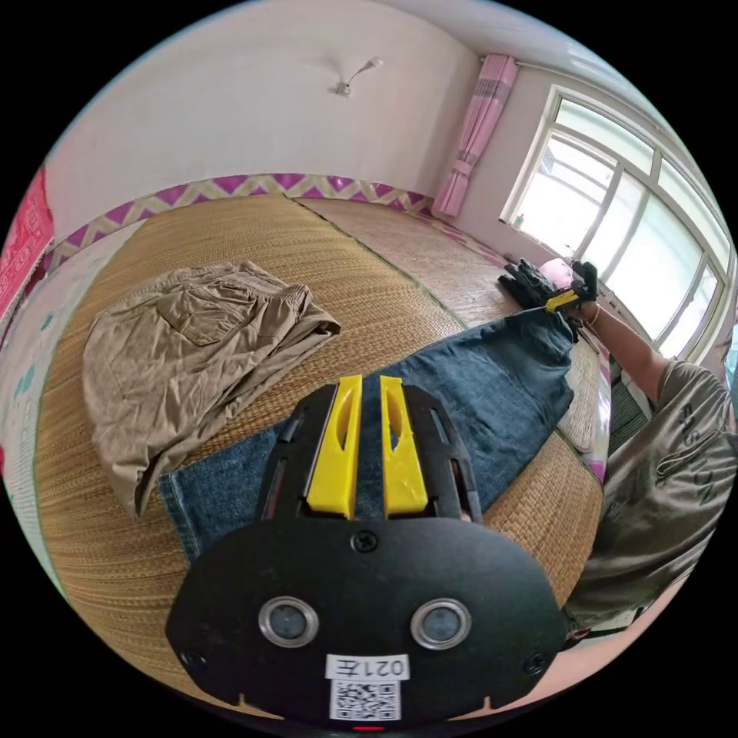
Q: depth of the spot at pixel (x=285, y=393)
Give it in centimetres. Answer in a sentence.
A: The depth of the spot at pixel (x=285, y=393) is 25.9 centimetres.
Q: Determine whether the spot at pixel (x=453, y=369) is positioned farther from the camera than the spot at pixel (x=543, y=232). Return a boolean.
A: False
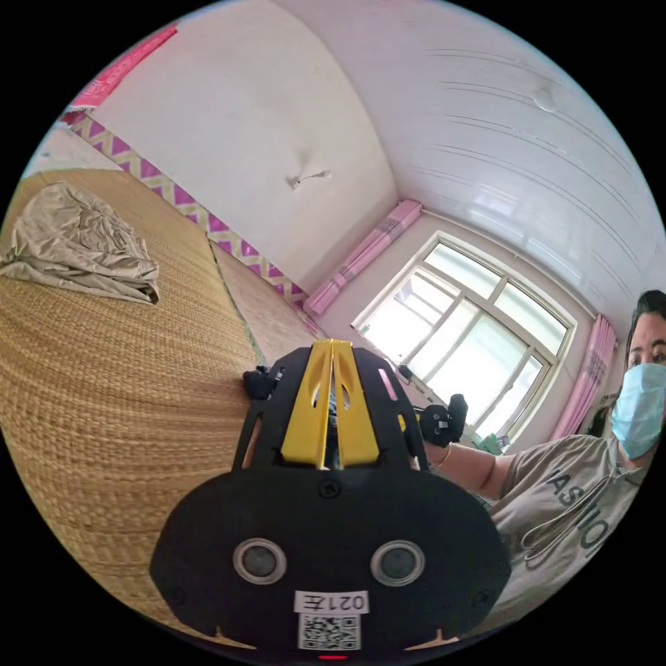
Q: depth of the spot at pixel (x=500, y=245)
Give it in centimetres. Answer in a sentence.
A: The depth of the spot at pixel (x=500, y=245) is 167.1 centimetres.
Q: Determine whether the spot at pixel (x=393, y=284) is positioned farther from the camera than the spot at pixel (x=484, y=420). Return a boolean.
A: True
